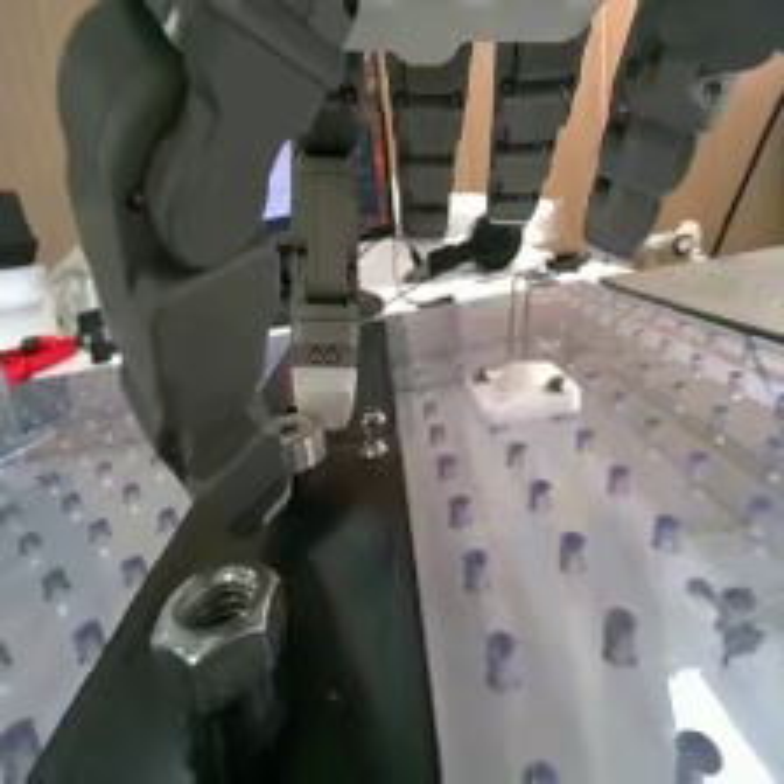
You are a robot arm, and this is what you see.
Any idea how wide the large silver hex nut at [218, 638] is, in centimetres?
~1.9cm.
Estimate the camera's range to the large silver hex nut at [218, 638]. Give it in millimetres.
~71mm.
